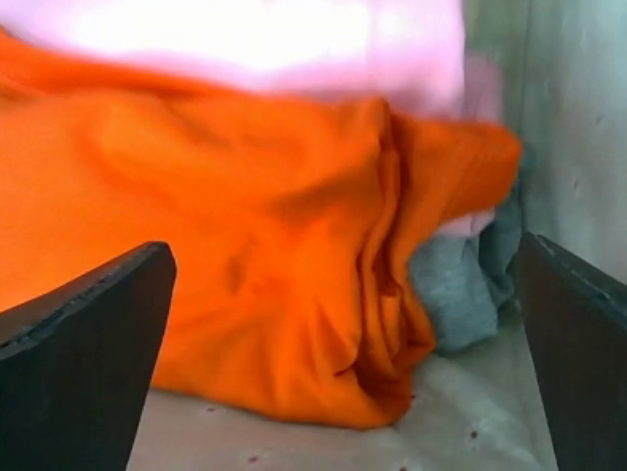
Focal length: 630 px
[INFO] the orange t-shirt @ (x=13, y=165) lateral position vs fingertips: 4 inches left
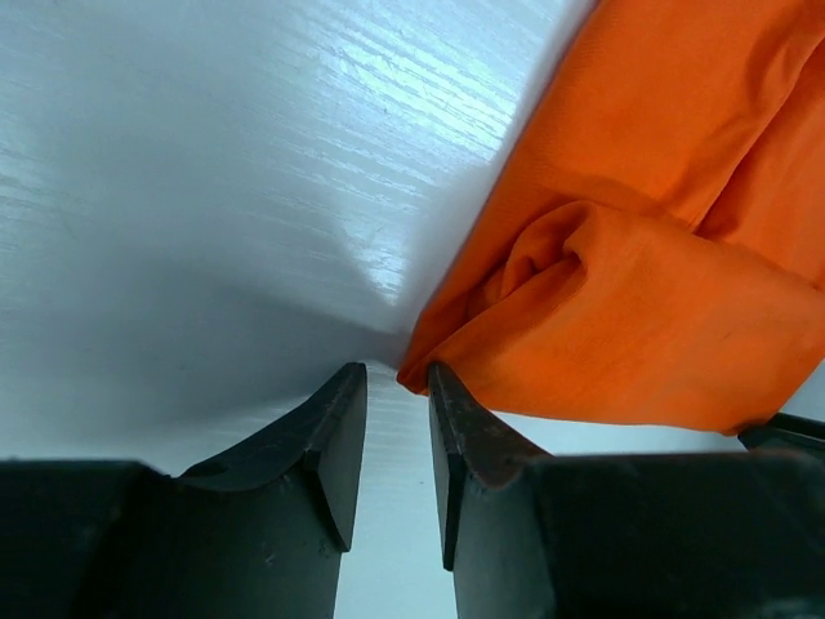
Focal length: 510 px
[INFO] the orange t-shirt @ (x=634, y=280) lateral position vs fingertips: 3 inches right
